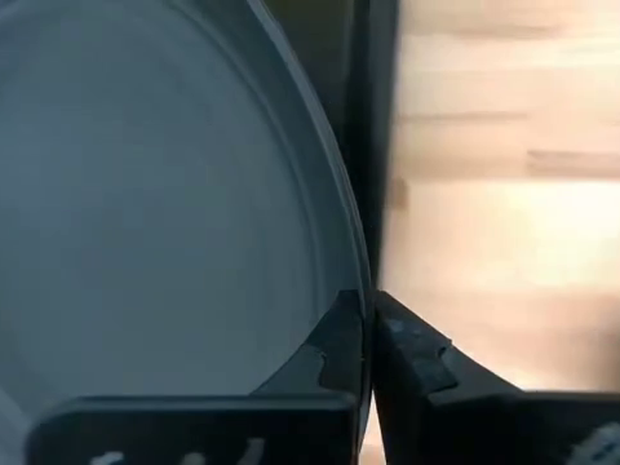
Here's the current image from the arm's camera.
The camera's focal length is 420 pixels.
Question: Tell me the distance from the camera to the spot at pixel (439, 222). Answer in cm.
Answer: I'd say 19.4 centimetres.

Question: Say the depth of the spot at pixel (147, 244). Answer in cm.
Answer: Close to 14.2 centimetres.

Question: Distance, the spot at pixel (401, 248) to the spot at pixel (309, 25) in cm?
Answer: My estimate is 11.0 centimetres.

Question: closest to cam between the spot at pixel (138, 198) and the spot at pixel (309, 25)?
Answer: It looks like the spot at pixel (138, 198) is nearer.

Question: Camera-to-spot at pixel (75, 107) range in cm?
Answer: Estimated at 14.2 centimetres.

